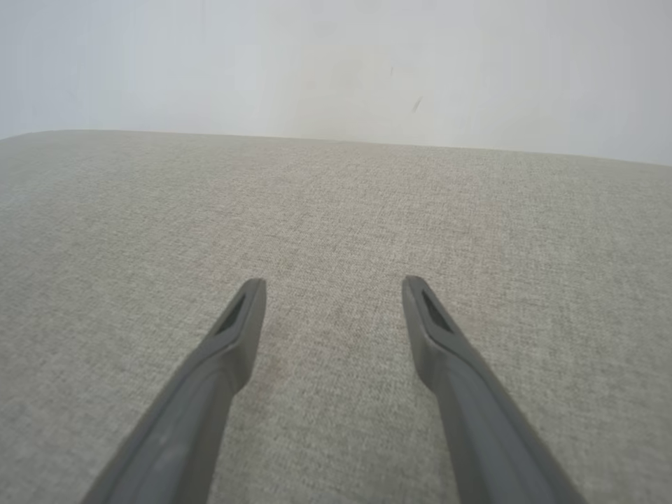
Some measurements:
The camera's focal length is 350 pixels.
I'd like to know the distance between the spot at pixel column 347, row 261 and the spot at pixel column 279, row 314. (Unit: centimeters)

About 3.7 centimetres.

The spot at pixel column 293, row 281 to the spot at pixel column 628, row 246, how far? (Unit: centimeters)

I'd say 14.2 centimetres.

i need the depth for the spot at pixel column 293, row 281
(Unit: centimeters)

The camera is 13.4 centimetres from the spot at pixel column 293, row 281.

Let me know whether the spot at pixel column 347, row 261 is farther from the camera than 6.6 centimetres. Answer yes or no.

yes

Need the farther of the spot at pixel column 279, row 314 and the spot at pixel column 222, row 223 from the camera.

The spot at pixel column 222, row 223 is more distant.

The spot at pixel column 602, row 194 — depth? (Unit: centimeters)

Close to 17.8 centimetres.

